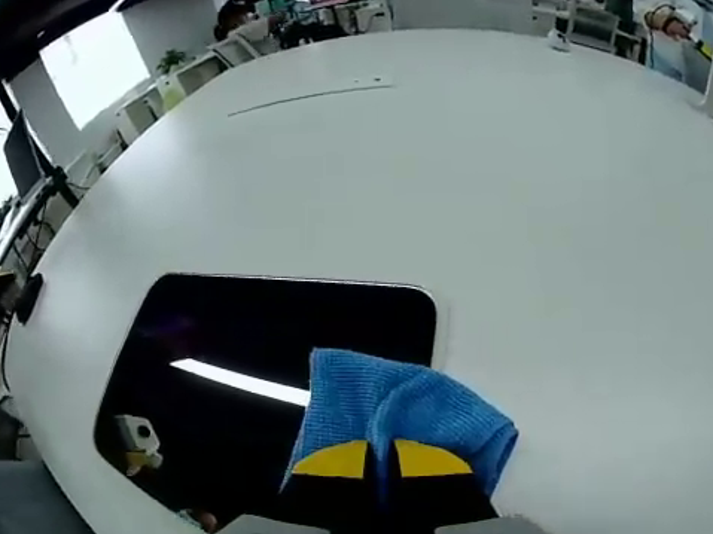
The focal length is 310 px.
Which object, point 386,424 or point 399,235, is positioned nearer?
point 386,424

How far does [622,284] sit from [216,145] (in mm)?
486

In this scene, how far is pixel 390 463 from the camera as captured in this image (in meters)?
0.091

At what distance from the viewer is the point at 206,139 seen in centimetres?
43.6

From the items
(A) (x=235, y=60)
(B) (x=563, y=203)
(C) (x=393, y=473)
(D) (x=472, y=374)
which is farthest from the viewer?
(A) (x=235, y=60)

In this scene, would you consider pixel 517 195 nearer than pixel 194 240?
Yes

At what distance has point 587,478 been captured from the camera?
0.293ft

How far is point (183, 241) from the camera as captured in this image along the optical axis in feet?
0.857

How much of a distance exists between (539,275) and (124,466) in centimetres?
29.2

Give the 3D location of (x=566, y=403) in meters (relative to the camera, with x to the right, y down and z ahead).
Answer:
(0.101, 0.063, 0.115)

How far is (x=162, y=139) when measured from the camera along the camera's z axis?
55.8 cm

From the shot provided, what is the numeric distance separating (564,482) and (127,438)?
257 millimetres

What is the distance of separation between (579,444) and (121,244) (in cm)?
45.8

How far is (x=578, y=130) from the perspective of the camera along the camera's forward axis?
260 mm

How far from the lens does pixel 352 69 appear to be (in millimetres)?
504

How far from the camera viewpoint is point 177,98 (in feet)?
9.802

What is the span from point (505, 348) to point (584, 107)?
381 mm

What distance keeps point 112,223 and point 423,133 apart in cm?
43.7

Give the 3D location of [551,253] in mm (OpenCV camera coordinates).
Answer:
(122, -11, 169)

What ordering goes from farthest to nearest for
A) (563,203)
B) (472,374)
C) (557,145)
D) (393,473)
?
(557,145) → (563,203) → (472,374) → (393,473)

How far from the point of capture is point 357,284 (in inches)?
7.08

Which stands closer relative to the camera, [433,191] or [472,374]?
[472,374]

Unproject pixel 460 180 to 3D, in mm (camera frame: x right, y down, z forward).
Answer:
(80, -69, 228)
